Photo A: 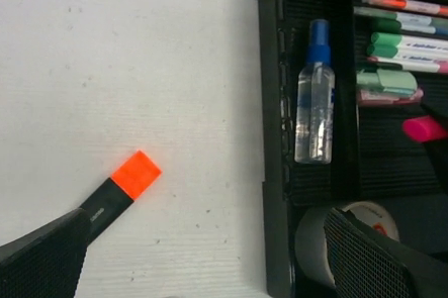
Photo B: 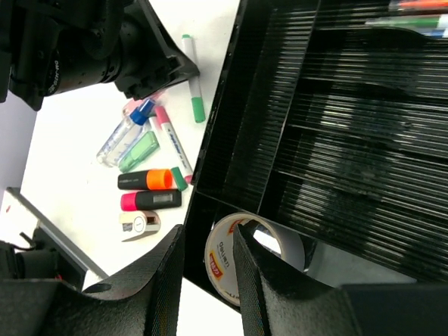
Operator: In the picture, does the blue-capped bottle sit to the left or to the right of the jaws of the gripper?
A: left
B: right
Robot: A: left
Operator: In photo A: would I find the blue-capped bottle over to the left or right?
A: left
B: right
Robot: B: right
